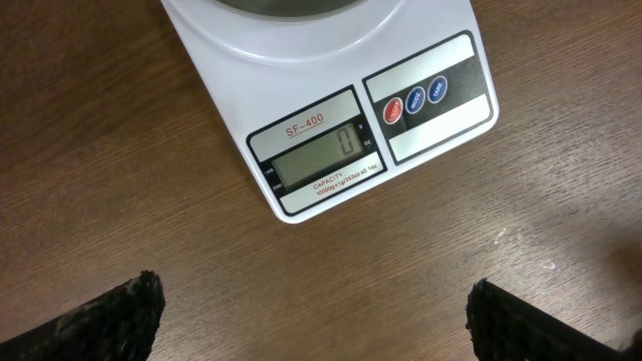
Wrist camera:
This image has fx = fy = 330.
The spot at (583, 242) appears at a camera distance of 24 cm.
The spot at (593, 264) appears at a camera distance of 24 cm.
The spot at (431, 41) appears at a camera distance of 18 cm.
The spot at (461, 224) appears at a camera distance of 23 cm.
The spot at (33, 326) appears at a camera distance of 21 cm.
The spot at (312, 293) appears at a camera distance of 22 cm.
